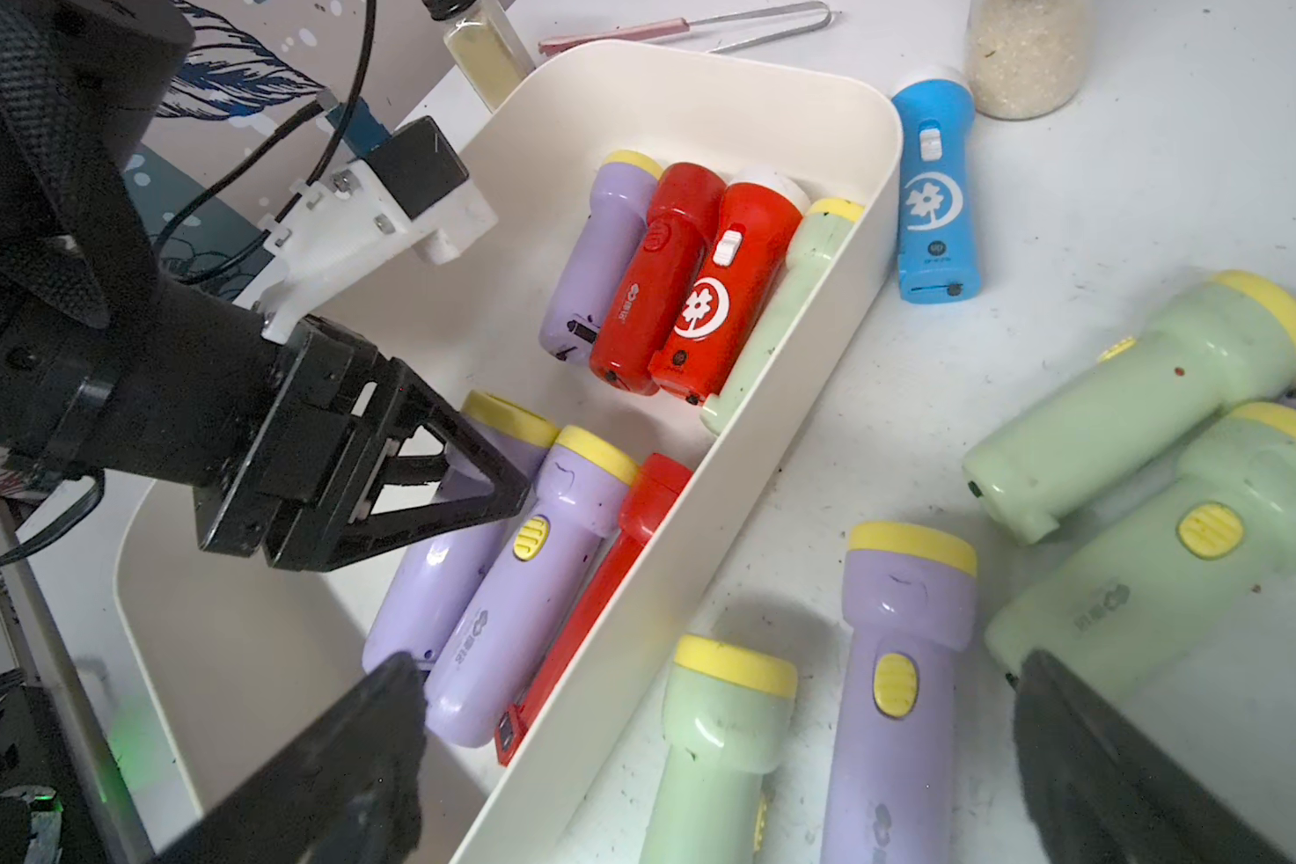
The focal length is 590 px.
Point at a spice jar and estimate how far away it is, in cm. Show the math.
Pixel: (486, 47)
Endpoints: (450, 51), (507, 18)
Size in pixels = sqrt((507 - 450)^2 + (51 - 18)^2) = 66 px
Real size: about 4.8 cm
Distance = focal length * real size / size in pixels = 590 * 4.8 / 66 = 42.9 cm
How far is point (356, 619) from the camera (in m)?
0.306
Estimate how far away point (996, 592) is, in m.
0.227
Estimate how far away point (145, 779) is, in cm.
30.0
